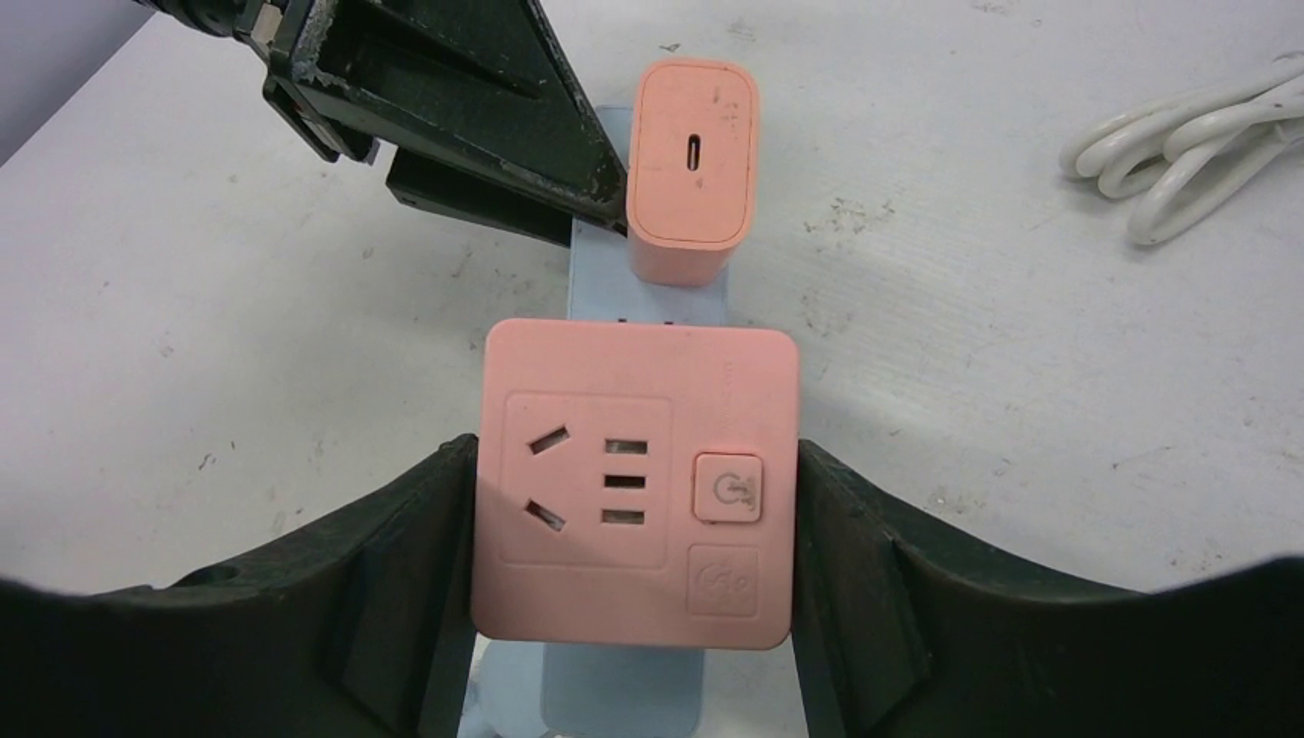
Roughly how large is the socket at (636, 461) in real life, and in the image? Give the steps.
Physical span ≈ 5.7 cm
Opposite edges: (629, 645), (642, 325)
Apparent span = sqrt((642 - 629)^2 + (645 - 325)^2) = 320 px
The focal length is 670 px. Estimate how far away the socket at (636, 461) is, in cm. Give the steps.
Distance = focal length * physical span / apparent span = 670 * 5.7 / 320 = 11.9 cm
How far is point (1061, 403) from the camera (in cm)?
23.6
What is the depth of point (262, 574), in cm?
7.3
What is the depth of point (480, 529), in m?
0.12
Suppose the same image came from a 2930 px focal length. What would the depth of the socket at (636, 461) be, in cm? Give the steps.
Distance = focal length * physical span / apparent span = 2930 * 5.7 / 320 = 52.2 cm
